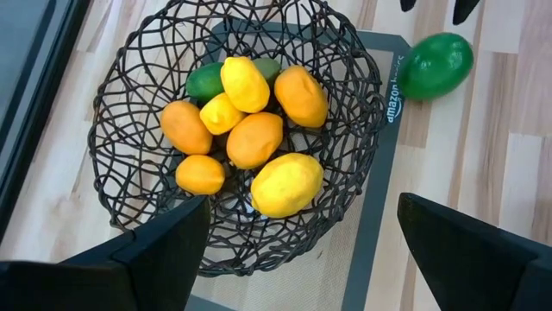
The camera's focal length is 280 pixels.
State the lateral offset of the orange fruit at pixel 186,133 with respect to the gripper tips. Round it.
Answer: 12 centimeters left
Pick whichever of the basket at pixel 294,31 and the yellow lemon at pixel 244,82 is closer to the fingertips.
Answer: The yellow lemon
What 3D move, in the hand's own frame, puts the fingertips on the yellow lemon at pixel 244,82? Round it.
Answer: 5 centimeters left, 3 centimeters up, 22 centimeters forward
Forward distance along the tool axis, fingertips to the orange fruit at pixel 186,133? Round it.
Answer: 24 centimeters
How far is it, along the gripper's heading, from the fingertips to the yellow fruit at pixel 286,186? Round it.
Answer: 17 centimeters
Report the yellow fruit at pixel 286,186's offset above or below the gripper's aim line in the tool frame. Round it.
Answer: 7 centimeters down
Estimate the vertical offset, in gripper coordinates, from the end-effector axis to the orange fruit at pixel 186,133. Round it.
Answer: 3 centimeters down
